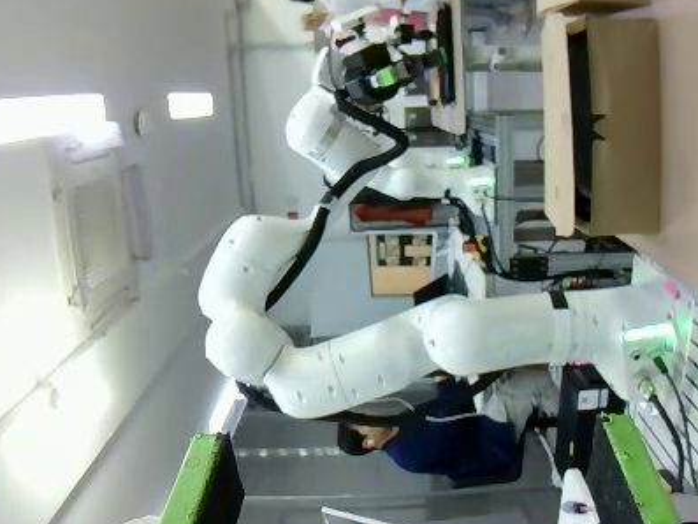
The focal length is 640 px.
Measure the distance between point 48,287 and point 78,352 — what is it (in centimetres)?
38.9

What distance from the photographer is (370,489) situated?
412.8cm

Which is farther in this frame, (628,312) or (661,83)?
(628,312)

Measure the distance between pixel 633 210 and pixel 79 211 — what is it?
278.5 centimetres

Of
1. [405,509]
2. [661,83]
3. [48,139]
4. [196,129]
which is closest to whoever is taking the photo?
[661,83]

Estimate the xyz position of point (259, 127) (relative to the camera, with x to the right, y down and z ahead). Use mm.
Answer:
(-889, -1326, 6216)

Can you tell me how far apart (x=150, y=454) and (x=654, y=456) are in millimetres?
3230

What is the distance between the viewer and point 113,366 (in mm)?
3192

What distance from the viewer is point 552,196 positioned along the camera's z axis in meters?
0.83

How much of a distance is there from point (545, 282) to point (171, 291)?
2.56m

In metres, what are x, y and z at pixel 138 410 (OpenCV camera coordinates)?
(-1.211, 0.842, 3.479)

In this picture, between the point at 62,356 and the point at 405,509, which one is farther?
the point at 405,509

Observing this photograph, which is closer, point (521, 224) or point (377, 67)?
point (377, 67)

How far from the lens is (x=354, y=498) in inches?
159.51

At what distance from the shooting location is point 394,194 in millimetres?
2519

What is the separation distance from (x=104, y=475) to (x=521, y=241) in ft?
7.55

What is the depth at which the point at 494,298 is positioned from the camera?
93.5 cm

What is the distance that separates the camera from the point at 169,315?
161.48 inches

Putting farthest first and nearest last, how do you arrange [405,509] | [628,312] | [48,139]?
1. [405,509]
2. [48,139]
3. [628,312]

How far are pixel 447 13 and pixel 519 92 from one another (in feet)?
2.46

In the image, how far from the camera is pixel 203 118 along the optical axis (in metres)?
4.96

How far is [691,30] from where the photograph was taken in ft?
1.77

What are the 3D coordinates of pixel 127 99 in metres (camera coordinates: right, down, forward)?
(-1.290, -0.945, 3.512)
